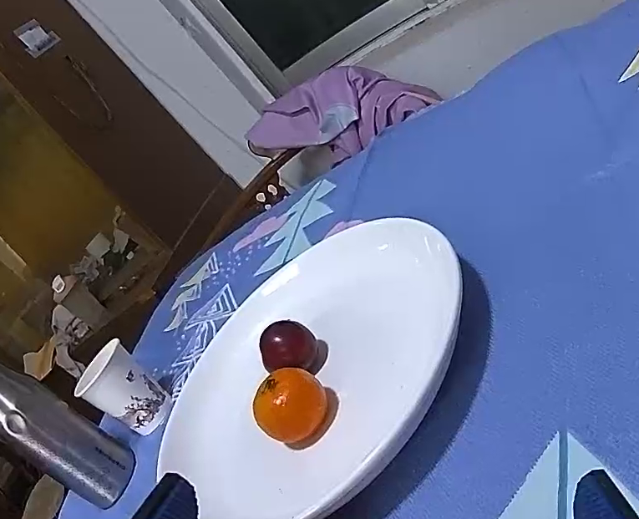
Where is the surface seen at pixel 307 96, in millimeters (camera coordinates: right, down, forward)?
(-34, -383, 1169)

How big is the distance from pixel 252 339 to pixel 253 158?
4.052 ft

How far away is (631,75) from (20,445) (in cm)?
63.4

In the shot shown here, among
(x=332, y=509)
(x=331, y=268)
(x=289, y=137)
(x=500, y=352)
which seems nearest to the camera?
(x=332, y=509)

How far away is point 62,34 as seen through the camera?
125.1 centimetres

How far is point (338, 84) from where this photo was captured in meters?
1.116

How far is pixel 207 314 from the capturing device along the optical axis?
58.5cm

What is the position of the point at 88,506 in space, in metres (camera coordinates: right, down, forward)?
(-0.254, 0.247, 0.462)

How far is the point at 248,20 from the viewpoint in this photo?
1.482m

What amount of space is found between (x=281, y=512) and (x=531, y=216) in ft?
0.807

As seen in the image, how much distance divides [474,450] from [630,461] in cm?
7.8

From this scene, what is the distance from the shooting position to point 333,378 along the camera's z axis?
0.329 m

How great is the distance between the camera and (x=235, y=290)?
1.920 ft

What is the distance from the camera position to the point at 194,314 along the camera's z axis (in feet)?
2.000

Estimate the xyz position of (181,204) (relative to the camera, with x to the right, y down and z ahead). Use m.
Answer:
(-0.390, -0.162, 1.419)

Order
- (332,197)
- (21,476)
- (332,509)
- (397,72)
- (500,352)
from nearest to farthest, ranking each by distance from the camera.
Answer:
(332,509)
(500,352)
(332,197)
(397,72)
(21,476)

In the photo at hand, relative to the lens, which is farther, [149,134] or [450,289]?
[149,134]

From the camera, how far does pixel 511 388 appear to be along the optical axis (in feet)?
0.774

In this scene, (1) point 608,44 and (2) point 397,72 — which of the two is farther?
(2) point 397,72

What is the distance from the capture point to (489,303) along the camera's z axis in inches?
11.47

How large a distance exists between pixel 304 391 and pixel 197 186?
4.252ft

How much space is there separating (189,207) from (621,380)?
136.2 cm

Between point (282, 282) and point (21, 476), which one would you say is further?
point (21, 476)
